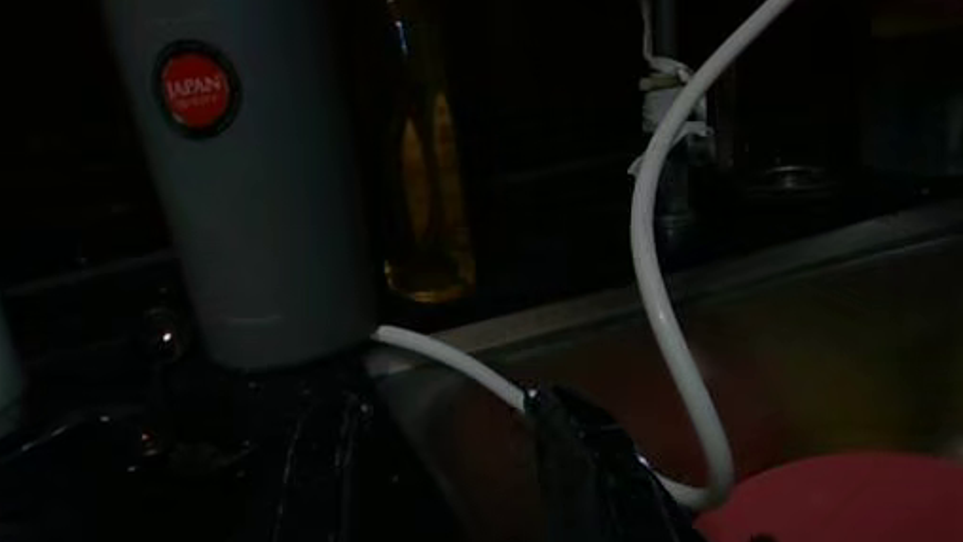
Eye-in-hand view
Would the red badge go between two walls 3 cm apart? Write 1 for yes and 0 for no. Answer: 0
